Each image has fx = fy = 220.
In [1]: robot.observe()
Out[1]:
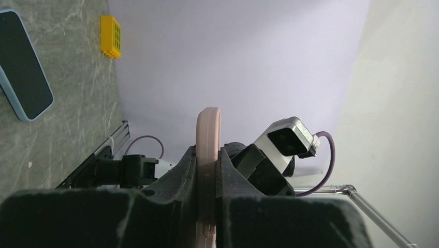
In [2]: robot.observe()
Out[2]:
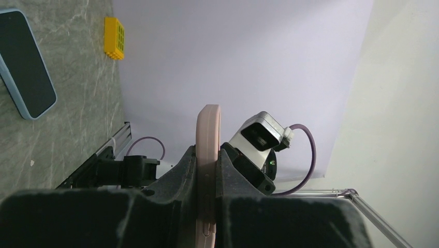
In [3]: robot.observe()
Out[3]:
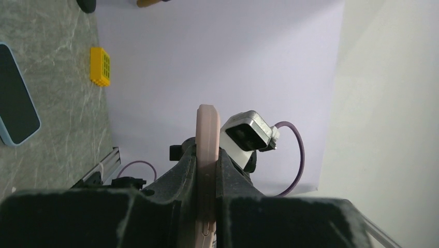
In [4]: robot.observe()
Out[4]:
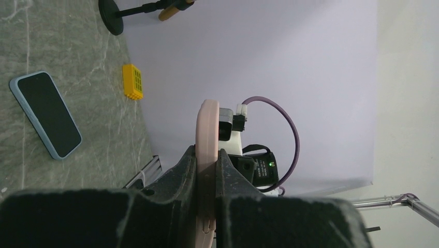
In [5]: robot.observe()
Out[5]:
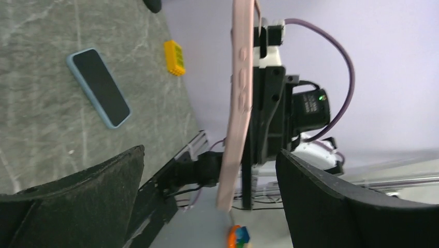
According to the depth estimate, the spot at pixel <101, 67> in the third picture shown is 25.2 inches from the camera.
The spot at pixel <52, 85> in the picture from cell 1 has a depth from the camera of 16.0 inches.
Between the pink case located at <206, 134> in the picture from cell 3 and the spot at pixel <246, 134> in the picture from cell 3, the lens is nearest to the pink case located at <206, 134> in the picture from cell 3.
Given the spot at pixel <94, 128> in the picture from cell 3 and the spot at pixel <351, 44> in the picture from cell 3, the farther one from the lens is the spot at pixel <351, 44> in the picture from cell 3.
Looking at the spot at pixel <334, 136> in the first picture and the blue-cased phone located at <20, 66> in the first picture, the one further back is the spot at pixel <334, 136> in the first picture.
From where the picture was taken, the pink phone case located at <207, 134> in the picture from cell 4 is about 4.5 inches away.
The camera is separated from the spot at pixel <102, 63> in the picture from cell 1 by 24.2 inches.
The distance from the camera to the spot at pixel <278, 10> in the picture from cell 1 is 28.8 inches.
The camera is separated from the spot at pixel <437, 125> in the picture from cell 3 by 41.7 inches.
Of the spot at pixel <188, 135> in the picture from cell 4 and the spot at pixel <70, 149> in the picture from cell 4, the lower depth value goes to the spot at pixel <70, 149> in the picture from cell 4.
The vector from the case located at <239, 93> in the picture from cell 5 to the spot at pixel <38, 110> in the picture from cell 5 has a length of 12.8 inches.
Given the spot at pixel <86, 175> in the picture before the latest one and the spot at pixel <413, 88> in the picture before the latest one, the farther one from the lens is the spot at pixel <413, 88> in the picture before the latest one.
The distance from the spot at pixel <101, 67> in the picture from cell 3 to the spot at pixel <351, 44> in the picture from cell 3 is 37.4 inches.
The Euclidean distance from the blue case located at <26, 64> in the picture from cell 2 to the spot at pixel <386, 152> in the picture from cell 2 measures 52.5 inches.
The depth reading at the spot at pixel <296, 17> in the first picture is 29.5 inches.
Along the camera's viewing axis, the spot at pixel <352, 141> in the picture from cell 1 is 40.8 inches out.
